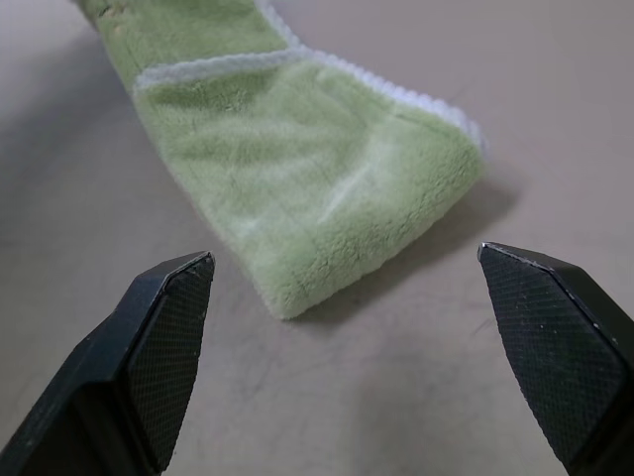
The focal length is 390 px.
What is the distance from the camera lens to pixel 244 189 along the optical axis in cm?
16.8

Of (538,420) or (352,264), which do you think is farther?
(352,264)

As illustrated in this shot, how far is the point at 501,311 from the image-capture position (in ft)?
0.303

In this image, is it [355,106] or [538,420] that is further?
[355,106]

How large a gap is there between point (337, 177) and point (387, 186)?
25mm

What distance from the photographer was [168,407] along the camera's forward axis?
71mm

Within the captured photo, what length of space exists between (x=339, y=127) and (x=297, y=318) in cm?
9.2

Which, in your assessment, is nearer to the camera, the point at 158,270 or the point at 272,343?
the point at 158,270

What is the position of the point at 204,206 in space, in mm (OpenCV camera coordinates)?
(-45, -13, 167)

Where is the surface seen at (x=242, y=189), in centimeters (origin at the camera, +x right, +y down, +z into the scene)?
(-2.9, -2.1, 16.8)

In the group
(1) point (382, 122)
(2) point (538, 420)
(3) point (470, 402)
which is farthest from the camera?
(1) point (382, 122)

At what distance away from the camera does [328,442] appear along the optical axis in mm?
136

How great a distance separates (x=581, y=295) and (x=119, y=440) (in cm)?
8.0

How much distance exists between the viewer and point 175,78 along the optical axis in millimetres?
188

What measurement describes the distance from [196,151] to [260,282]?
7.1 centimetres

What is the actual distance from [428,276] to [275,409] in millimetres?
79

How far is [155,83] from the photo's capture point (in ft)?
0.606

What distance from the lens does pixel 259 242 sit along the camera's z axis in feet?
0.501

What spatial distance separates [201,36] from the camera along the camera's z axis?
0.697ft

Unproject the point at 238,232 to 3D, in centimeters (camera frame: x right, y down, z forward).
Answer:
(-2.9, -0.2, 15.8)

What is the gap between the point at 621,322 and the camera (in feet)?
0.206

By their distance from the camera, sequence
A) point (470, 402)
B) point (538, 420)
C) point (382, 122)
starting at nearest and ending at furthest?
1. point (538, 420)
2. point (470, 402)
3. point (382, 122)

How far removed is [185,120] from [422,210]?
0.383 ft
